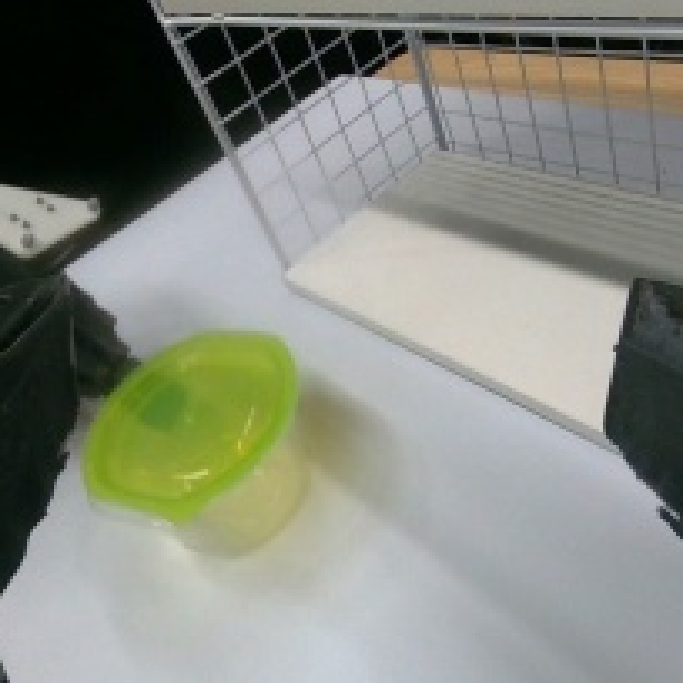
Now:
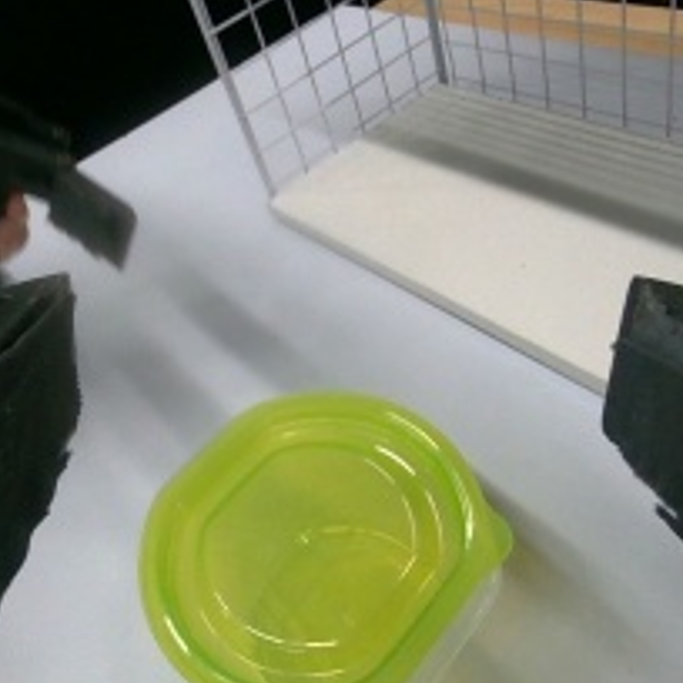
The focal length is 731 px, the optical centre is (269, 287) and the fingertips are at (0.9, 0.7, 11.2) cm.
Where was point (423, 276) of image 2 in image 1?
[432, 339]
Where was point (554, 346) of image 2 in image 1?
[556, 401]
